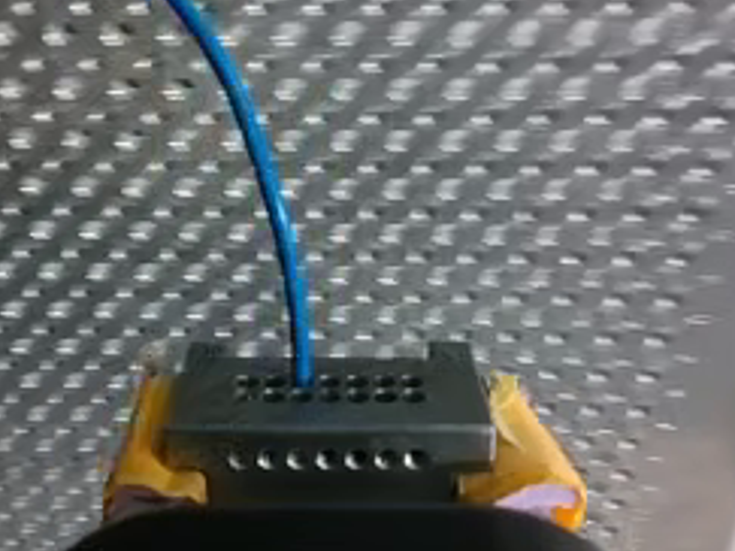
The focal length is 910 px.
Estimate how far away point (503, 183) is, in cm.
34.4
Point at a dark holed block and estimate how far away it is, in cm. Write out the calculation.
Position in the image: (373, 437)
Edges: (167, 426), (488, 422)
Apparent size = √((488 − 167)² + (426 − 422)²) = 321 px
Physical size ≈ 4.1 cm
Depth = focal length × physical size / apparent size = 910 × 4.1 / 321 = 11.6 cm
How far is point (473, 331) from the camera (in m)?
0.381
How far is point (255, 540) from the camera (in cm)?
8.1
